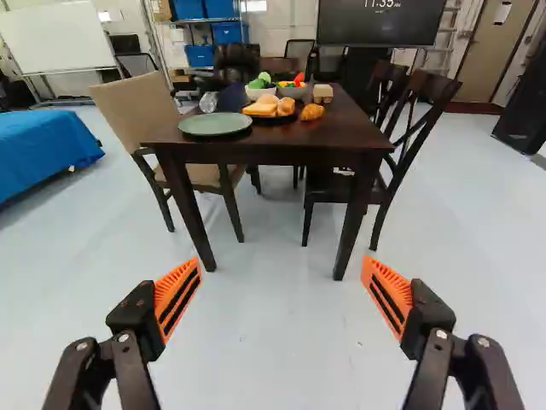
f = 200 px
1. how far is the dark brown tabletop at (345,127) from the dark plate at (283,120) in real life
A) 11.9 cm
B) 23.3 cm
B)
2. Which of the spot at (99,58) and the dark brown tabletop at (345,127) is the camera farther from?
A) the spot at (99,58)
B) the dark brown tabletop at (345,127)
A)
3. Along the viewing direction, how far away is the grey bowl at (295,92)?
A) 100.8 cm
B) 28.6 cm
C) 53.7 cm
A)
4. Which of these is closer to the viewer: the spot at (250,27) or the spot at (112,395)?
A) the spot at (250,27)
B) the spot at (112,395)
B)
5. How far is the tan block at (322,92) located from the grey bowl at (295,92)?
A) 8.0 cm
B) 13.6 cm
B)
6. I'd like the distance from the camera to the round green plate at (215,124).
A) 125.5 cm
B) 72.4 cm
B)
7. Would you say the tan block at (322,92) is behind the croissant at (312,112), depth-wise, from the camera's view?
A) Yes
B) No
A)
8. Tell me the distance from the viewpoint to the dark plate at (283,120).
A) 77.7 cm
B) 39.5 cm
A)
